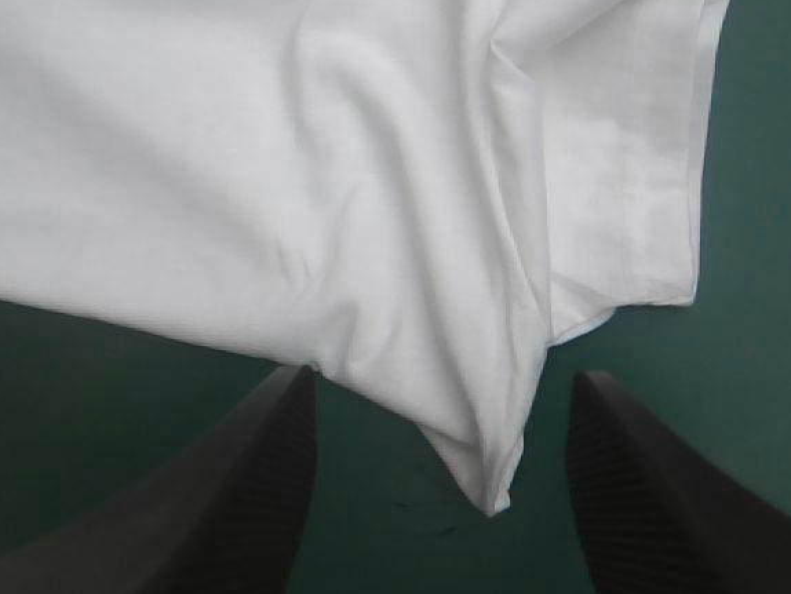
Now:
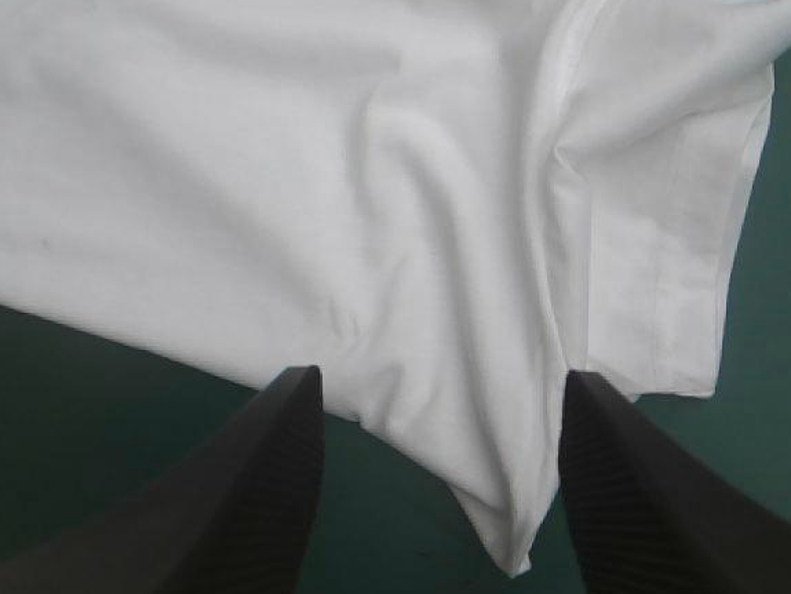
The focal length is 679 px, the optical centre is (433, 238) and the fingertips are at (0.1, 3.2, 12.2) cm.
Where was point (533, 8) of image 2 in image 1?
out of view
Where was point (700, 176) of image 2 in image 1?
[656, 62]
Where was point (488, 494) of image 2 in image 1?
[456, 428]
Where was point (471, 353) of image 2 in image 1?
[429, 284]
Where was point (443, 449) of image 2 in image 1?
[406, 387]
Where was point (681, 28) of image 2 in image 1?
out of view
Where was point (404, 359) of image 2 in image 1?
[359, 297]
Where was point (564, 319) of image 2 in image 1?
[520, 230]
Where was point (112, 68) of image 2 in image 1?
[33, 27]
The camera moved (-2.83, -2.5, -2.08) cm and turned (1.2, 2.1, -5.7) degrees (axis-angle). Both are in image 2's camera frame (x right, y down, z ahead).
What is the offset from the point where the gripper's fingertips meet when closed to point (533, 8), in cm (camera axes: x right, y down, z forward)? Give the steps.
Match in image 1: out of view, so can't triangulate
Depth ≈ 29.7 cm
Right of the camera = (x - centre x) * depth / focal length = (533 - 433) * 29.7 / 679 = 4.4 cm
Down from the camera = (y - centre y) * depth / focal length = (8 - 238) * 29.7 / 679 = -10.1 cm
Offset = (right, down, depth) - fingertips = (4.4, -10.1, 29.7) - (0.1, 3.2, 12.2) = (4.3, -13.3, 17.5) cm
Is that point where the fingertips would close? no
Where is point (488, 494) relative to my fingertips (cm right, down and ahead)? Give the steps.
Match in image 1: (456, 428)
Lens distortion: small
With the camera's turn undone = (456, 428) rotated by (-1.2, -2.1, 5.7) degrees = (411, 444)
Disparity in x = 411 - 488 = -77 px
Pixels from centre = 411 - 433 = -22 px
Depth = (focal length * move right - pixels from centre * move ahead) / disparity = (679 * (-2.83) - (-22) * (-2.08)) / (-77) = (-1921.57 - 45.76) / (-77) = -1967.33 / (-77) = 25.5 cm
Right of the camera = (x - centre x) * depth / focal length = (488 - 433) * 25.5 / 679 = 2.1 cm
Down from the camera = (y - centre y) * depth / focal length = (494 - 238) * 25.5 / 679 = 9.6 cm
Offset = (right, down, depth) - fingertips = (2.1, 9.6, 25.5) - (0.1, 3.2, 12.2) = (2.0, 6.4, 13.3) cm
Is that point where the fingertips would close? no
